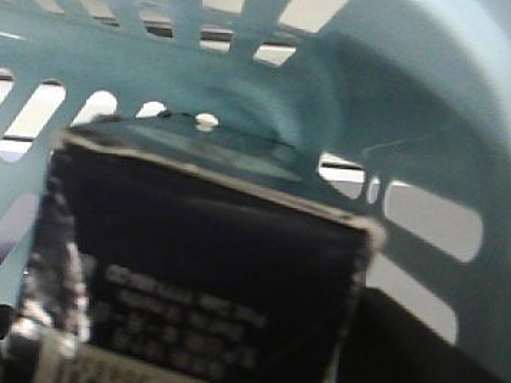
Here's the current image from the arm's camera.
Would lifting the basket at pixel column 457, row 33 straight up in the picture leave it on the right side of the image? yes
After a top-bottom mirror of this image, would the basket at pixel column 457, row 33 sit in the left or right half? right
